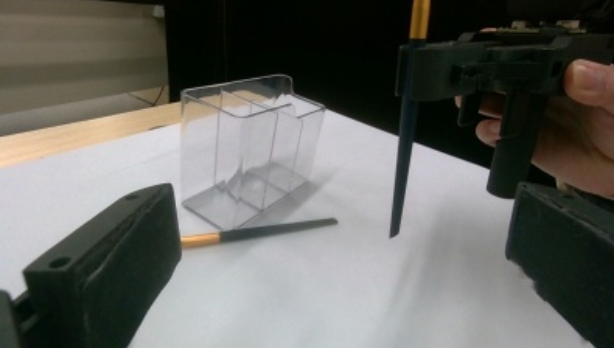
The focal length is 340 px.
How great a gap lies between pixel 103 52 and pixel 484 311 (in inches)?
65.61

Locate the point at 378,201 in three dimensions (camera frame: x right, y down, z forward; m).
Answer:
(0.076, 0.029, 0.357)

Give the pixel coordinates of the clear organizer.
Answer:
(247, 145)

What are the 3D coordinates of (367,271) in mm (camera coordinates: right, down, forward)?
(47, 76, 262)

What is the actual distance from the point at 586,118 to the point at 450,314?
15.8 cm

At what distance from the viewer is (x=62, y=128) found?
39.5 centimetres

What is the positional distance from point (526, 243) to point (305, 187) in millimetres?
271

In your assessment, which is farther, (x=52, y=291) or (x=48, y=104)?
(x=48, y=104)

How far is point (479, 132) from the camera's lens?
23.1 centimetres

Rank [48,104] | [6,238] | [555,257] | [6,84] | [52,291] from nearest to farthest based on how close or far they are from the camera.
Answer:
[52,291]
[555,257]
[6,238]
[6,84]
[48,104]

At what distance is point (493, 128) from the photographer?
0.223 meters

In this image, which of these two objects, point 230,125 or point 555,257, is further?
point 230,125

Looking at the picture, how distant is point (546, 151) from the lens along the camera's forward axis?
0.231m

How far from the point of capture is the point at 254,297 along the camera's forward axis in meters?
0.220

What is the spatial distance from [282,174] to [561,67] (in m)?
0.206

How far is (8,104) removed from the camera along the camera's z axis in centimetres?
121.1

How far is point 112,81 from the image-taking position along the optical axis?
1.513 m

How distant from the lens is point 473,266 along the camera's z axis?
0.293 metres
